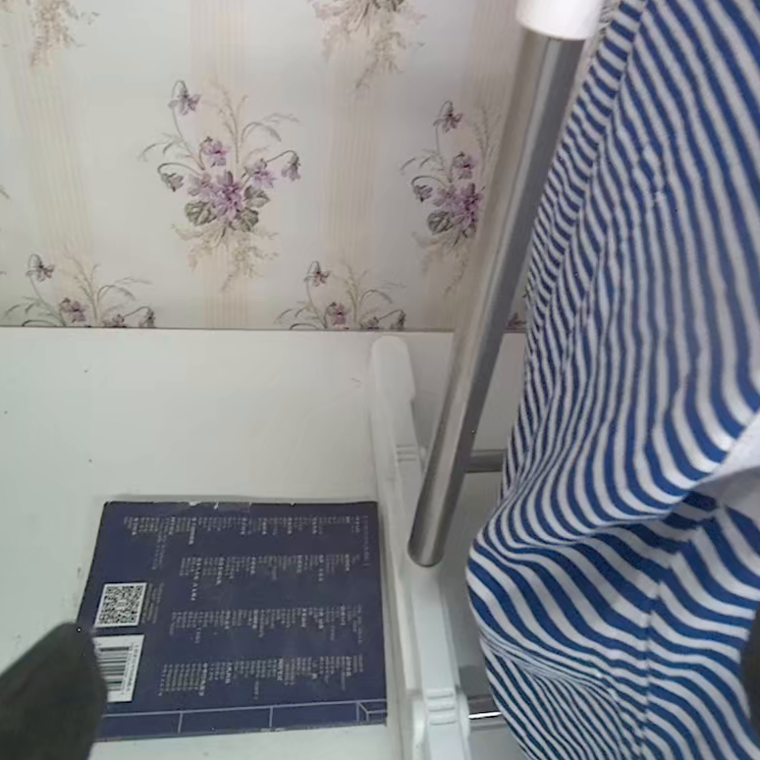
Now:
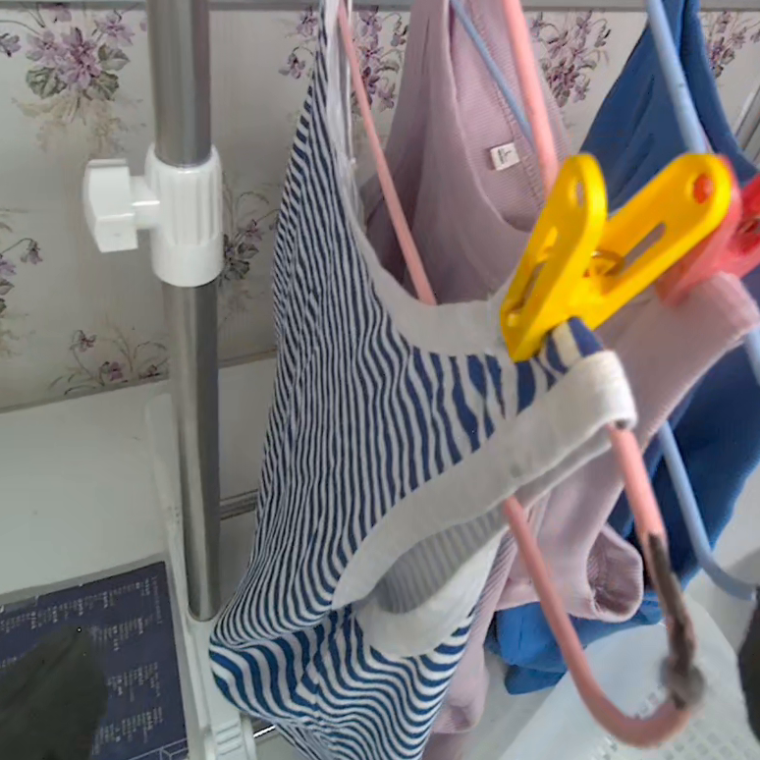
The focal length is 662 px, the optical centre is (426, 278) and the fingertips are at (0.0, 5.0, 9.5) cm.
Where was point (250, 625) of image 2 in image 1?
[538, 521]
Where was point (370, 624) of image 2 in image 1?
out of view
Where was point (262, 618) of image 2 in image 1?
[563, 507]
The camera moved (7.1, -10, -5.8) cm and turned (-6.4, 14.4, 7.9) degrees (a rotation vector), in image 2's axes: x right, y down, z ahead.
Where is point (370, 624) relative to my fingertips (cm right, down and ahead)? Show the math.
Match in image 1: out of view, so can't triangulate
Depth ≈ 25.1 cm
Right of the camera ≈ -2.1 cm
Down from the camera ≈ 12.3 cm
From the fingertips = (right, down, depth) - fingertips = (-2.1, 12.3, 25.1) - (0.0, 5.0, 9.5) = (-2.1, 7.3, 15.6) cm
Between the fingers? no
